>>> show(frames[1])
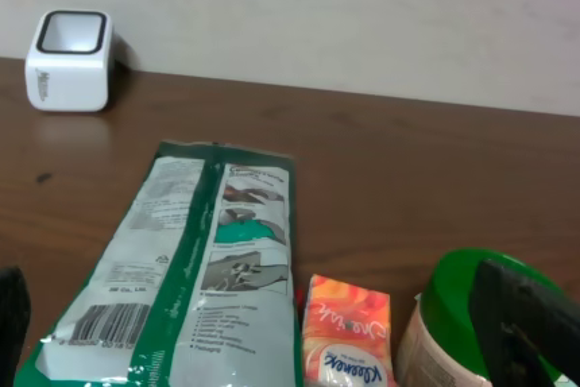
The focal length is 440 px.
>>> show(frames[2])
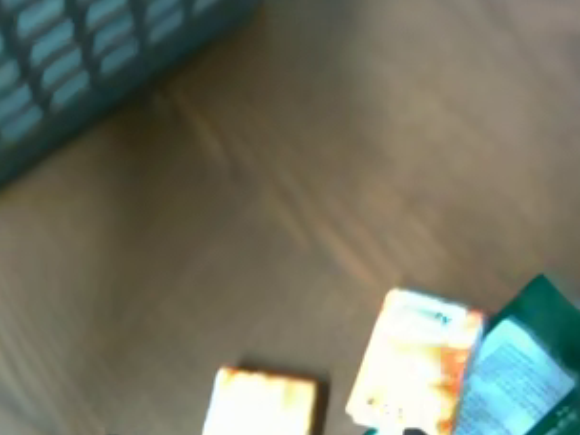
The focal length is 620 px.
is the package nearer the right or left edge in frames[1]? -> Left.
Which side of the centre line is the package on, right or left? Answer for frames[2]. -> Right.
